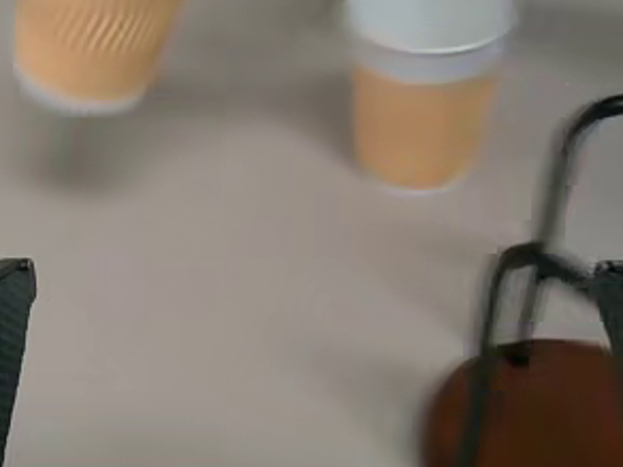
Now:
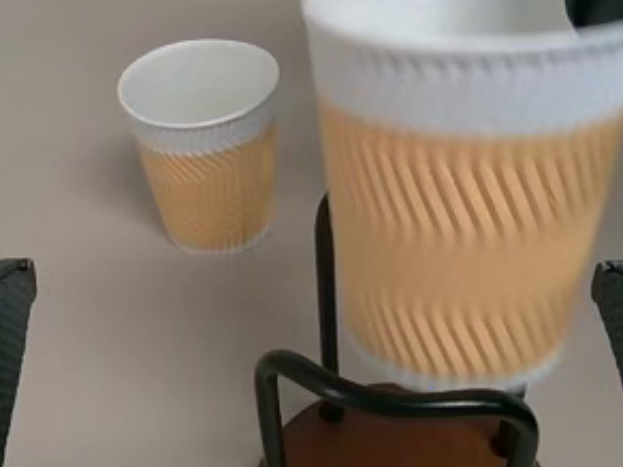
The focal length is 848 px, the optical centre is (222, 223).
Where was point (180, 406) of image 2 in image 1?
[359, 326]
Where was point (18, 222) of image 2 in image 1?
[214, 134]
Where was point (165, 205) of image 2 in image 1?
[369, 134]
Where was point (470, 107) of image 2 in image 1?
moved
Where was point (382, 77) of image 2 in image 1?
moved
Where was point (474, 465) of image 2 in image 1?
out of view
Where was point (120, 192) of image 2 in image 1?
[318, 121]
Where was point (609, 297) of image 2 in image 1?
on the gripper
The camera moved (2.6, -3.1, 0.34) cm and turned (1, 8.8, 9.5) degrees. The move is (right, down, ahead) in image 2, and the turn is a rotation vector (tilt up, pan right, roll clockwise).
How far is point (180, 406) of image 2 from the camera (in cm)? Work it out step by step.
Match in image 1: (359, 326)
Lens distortion: small
Without the rotation = (359, 326) rotated by (-1, -8.8, -9.5) degrees = (244, 326)
Parallax in y = 326 - 406 = -80 px
Pixels from centre = 326 - 223 = 103 px
Depth = (focal length · move down - pixels from centre · move ahead) / parallax = (848 · (-3.1) - 103 · 0.34) / (-80) = (-2628.8 - 35.02) / (-80) = -2663.82 / (-80) = 33.3 cm
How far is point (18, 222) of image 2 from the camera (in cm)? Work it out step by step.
Match in image 1: (214, 134)
Lens distortion: small
Without the rotation = (214, 134) rotated by (-1, -8.8, -9.5) degrees = (70, 161)
Parallax in y = 161 - 222 = -61 px
Pixels from centre = 161 - 223 = -62 px
Depth = (focal length · move down - pixels from centre · move ahead) / parallax = (848 · (-3.1) - (-62) · 0.34) / (-61) = (-2628.8 - (-21.08)) / (-61) = -2607.72 / (-61) = 42.7 cm
